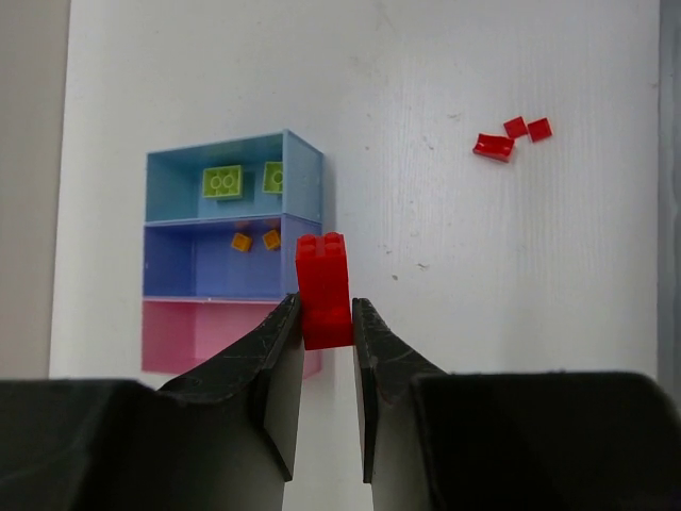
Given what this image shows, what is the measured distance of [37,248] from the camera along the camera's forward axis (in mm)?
553

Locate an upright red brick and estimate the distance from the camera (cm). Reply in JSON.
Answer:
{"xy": [324, 285], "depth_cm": 13.4}

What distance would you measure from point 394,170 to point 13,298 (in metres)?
0.507

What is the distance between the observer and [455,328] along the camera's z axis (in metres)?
0.369

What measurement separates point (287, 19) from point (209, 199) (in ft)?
0.701

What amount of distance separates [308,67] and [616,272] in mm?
349

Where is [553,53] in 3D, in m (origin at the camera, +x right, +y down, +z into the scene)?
(0.178, -0.176, 0.349)

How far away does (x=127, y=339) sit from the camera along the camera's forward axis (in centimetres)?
51.7

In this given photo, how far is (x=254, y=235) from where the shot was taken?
448 mm

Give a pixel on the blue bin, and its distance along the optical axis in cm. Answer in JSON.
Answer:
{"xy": [202, 261], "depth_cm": 47.4}

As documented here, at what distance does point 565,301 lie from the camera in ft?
1.107

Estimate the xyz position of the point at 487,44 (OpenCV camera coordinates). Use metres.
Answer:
(0.129, -0.195, 0.370)

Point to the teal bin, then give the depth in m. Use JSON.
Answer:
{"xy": [181, 181], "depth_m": 0.461}

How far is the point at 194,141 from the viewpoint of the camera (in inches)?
19.34

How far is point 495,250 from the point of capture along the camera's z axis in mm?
360

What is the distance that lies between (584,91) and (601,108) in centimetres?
2.0

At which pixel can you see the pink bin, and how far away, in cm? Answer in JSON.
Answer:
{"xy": [192, 335], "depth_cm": 47.3}

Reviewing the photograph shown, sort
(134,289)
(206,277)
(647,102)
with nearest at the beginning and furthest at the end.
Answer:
(647,102) < (206,277) < (134,289)

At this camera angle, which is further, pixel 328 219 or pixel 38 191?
pixel 38 191

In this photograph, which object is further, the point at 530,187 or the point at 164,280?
the point at 164,280

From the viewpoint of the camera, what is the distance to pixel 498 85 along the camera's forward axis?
1.197ft
